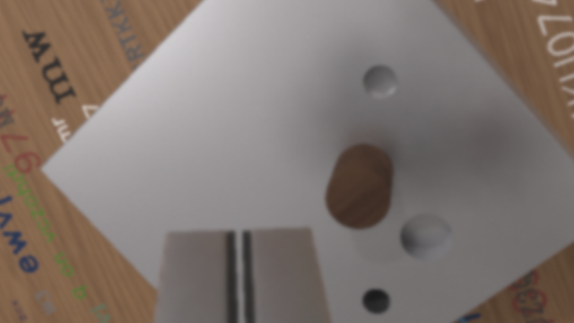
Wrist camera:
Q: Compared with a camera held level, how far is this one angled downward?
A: 71 degrees.
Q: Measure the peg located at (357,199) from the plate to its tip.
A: 2.3 cm.
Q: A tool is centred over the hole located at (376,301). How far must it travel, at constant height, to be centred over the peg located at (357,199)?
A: 4.0 cm.
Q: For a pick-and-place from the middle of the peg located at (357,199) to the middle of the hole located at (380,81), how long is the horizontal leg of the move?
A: 2.6 cm.
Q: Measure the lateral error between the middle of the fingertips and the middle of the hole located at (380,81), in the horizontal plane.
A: 1.8 cm.
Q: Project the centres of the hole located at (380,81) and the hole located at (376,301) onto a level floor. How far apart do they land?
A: 6.5 cm.
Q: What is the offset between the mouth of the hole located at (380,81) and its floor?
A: 0.7 cm.
